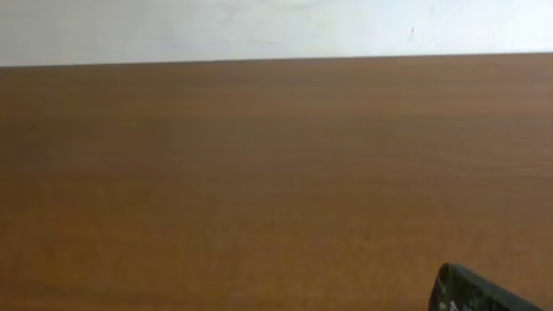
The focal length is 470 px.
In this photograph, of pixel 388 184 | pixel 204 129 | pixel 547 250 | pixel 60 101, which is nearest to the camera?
pixel 547 250

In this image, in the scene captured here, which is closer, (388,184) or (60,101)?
(388,184)

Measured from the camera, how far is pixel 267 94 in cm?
54.9

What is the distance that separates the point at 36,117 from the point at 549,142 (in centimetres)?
52.7

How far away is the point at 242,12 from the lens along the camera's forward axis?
594mm

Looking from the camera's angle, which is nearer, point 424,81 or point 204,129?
point 204,129

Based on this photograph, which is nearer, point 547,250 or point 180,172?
point 547,250

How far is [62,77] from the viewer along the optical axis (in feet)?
1.991

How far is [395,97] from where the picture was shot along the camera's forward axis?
0.534m

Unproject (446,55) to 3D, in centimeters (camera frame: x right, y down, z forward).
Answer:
(21.4, -12.8, 62.1)

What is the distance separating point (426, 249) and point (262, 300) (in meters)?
0.122

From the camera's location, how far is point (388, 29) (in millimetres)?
608

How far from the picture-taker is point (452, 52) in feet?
2.051

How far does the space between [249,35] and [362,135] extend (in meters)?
0.231

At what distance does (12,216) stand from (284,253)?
231mm

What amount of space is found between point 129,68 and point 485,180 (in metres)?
0.449

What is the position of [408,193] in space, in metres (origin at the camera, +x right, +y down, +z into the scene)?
(0.105, 0.029, 0.400)

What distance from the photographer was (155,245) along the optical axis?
352 millimetres

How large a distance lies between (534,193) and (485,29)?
28.6 cm

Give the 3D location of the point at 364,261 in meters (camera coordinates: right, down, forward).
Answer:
(0.059, 0.072, 0.340)

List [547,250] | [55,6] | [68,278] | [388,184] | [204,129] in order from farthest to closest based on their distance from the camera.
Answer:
[55,6]
[204,129]
[388,184]
[547,250]
[68,278]

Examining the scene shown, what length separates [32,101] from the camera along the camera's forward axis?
0.548m

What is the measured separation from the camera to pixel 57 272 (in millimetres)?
329
